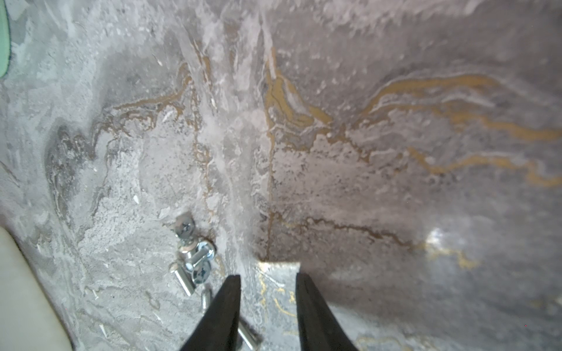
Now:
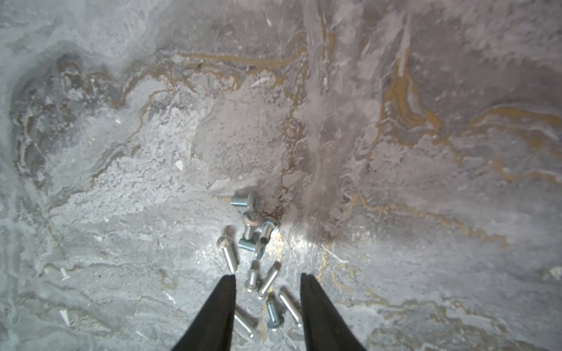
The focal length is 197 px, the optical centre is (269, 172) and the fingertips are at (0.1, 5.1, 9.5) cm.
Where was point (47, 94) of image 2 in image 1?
[58, 157]
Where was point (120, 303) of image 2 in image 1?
[130, 321]
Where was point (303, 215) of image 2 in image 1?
[232, 237]
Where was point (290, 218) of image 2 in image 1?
[222, 240]
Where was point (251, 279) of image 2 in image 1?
[204, 304]
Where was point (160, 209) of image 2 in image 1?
[134, 239]
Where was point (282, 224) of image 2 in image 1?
[218, 246]
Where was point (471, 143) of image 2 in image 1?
[373, 133]
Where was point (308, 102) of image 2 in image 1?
[205, 125]
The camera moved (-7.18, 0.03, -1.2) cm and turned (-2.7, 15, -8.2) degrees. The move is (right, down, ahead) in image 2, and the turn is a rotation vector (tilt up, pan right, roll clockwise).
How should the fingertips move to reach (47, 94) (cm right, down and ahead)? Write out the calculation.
Match in image 1: (58, 157)
Lens distortion: small
Without the rotation = (58, 157) rotated by (2.7, -15, 8.2) degrees = (-96, 90)
Shift in x = -96 − 47 = -143 px
Pixels from centre = -96 − 269 = -365 px
Depth = (focal length × move right − pixels from centre × move ahead) ÷ shift = (197 × (-7.18) − (-365) × (-1.2)) ÷ (-143) = (-1414.46 − 438) ÷ (-143) = -1852.46 ÷ (-143) = 13.0 cm
Right of the camera ≈ -14.8 cm
Down from the camera ≈ -4.8 cm
From the fingertips = (right, down, depth) − fingertips = (-14.8, -4.8, 13.0) − (0.1, 5.1, 9.5) = (-14.9, -9.9, 3.5) cm
Between the fingers? no
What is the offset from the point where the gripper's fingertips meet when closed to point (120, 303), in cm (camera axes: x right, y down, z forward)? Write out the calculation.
Match in image 1: (130, 321)
Lens distortion: small
Without the rotation = (130, 321) rotated by (2.7, -15, 8.2) degrees = (13, 316)
Shift in x = 13 − 120 = -107 px
Pixels from centre = 13 − 269 = -256 px
Depth = (focal length × move right − pixels from centre × move ahead) ÷ shift = (197 × (-7.18) − (-256) × (-1.2)) ÷ (-107) = (-1414.46 − 307.2) ÷ (-107) = -1721.66 ÷ (-107) = 16.1 cm
Right of the camera ≈ -12.3 cm
Down from the camera ≈ 10.1 cm
From the fingertips = (right, down, depth) − fingertips = (-12.3, 10.1, 16.1) − (0.1, 5.1, 9.5) = (-12.4, 5.0, 6.6) cm
Between the fingers? no
